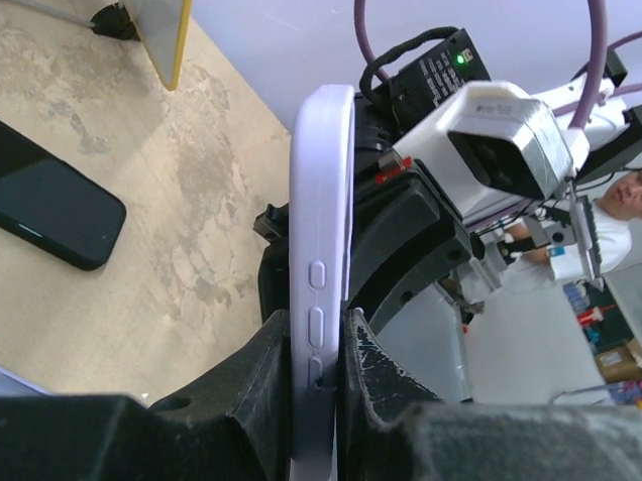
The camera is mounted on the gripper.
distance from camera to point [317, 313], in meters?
0.098 m, roughly.
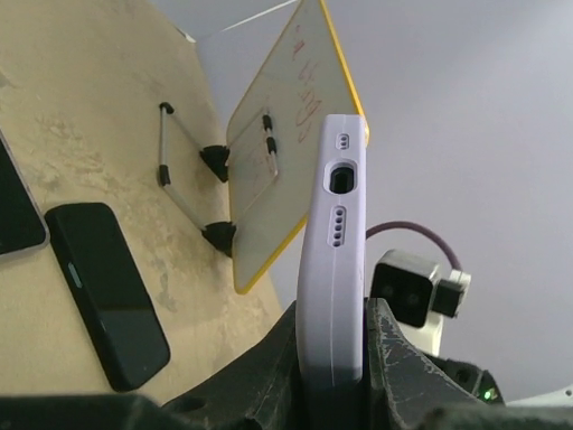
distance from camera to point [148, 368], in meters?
0.408 m, roughly.
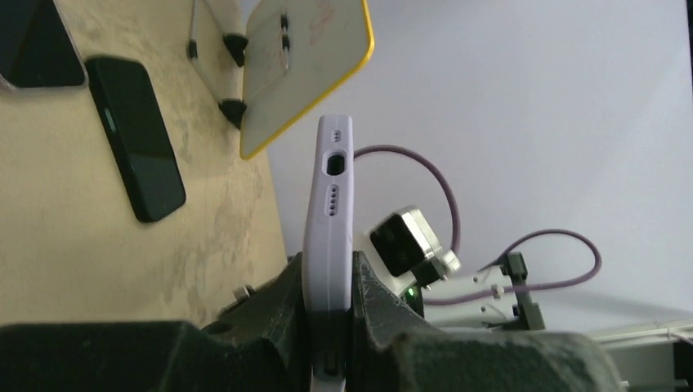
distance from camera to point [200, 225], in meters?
0.434 m, roughly.
